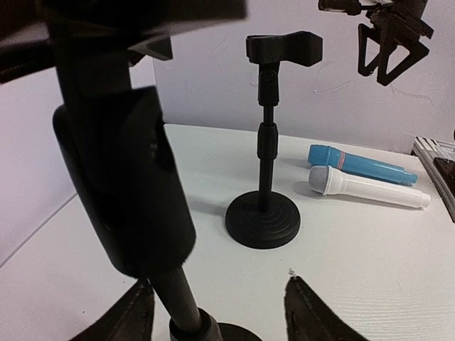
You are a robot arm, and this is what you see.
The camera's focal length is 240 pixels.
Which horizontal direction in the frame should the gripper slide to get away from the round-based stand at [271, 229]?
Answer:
left
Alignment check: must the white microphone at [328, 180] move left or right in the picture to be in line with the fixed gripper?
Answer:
left
